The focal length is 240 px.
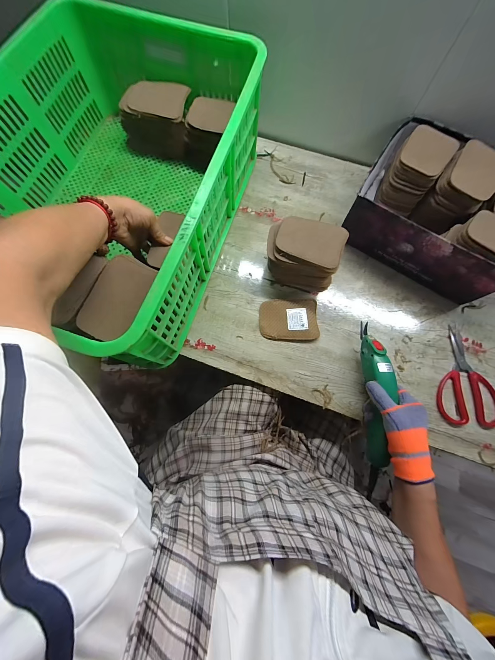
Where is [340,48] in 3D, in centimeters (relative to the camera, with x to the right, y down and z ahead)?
(22.0, -66.6, 56.6)

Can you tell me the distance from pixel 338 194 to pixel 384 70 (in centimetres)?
25.1

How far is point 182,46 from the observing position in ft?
1.545

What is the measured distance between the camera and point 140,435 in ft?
3.108

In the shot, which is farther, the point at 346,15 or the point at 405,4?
the point at 346,15

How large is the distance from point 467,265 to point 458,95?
0.338m

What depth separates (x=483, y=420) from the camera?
44.5 cm

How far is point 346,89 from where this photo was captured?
59.8cm

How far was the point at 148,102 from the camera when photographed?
1.698ft

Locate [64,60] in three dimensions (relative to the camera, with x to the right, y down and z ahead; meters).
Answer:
(-0.383, -0.565, 0.499)

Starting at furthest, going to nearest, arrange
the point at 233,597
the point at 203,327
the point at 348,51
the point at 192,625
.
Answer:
the point at 348,51
the point at 203,327
the point at 233,597
the point at 192,625

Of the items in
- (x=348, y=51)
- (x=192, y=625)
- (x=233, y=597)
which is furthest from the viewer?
(x=348, y=51)

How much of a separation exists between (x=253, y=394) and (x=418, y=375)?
0.328 m

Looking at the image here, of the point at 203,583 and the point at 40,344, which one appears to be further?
the point at 40,344

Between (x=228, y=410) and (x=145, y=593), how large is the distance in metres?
0.353

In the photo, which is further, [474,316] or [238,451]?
[474,316]

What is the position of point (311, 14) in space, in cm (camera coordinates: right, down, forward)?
(15.0, -73.9, 56.0)

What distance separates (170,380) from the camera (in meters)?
0.987

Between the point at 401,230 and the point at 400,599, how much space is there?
1.636 feet

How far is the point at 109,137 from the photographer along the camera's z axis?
0.620m

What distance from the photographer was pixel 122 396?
966 mm

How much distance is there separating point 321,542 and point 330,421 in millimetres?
342

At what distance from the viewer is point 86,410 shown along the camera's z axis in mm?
157
